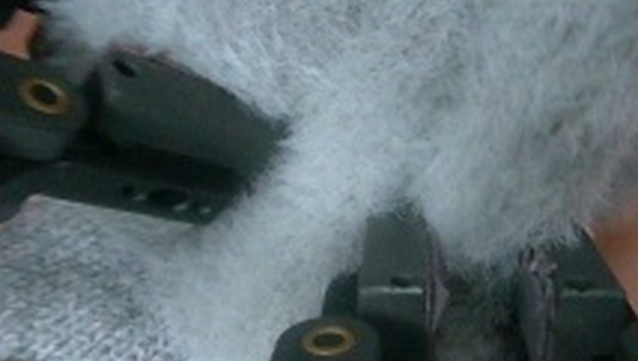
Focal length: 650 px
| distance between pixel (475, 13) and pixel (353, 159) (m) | 0.026 |
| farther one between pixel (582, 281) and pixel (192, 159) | pixel (192, 159) |
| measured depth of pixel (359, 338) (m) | 0.068 |
